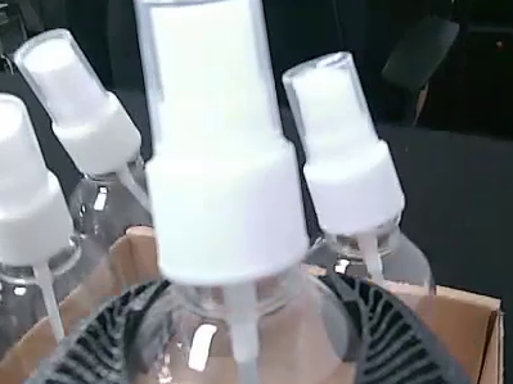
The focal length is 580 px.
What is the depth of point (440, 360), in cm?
9.6
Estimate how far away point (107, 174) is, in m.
0.175
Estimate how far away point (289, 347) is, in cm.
10.2
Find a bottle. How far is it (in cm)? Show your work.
Location: (95, 129)
Endpoints: (53, 31), (125, 229)
Apparent size = √((125 - 53)² + (229 - 31)²) = 211 px
Actual size ≈ 6.2 cm
Depth = focal length × actual size / apparent size = 580 × 6.2 / 211 = 17.0 cm
